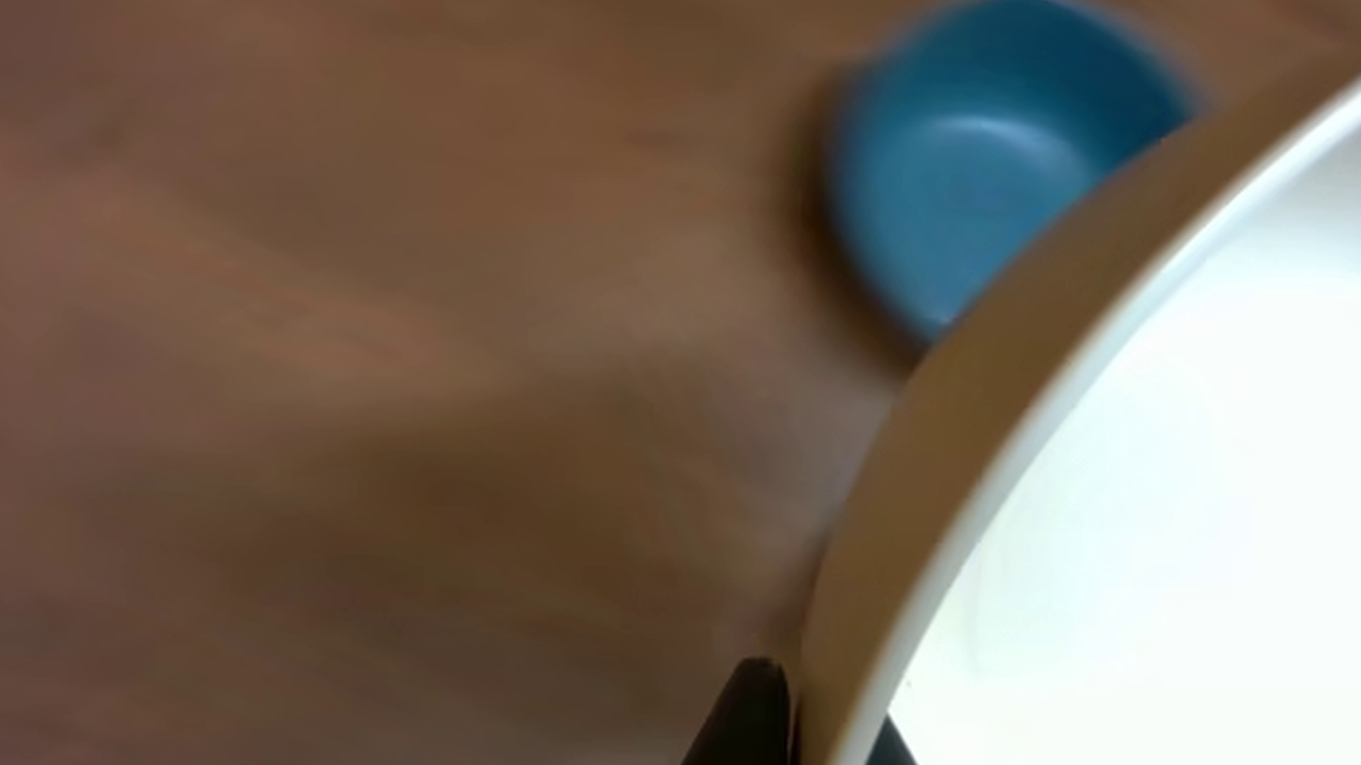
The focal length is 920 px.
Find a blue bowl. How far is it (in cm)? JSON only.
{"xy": [1016, 97], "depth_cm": 42.4}
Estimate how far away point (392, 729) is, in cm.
33.1
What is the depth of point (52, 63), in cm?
34.9
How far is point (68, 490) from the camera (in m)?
0.32
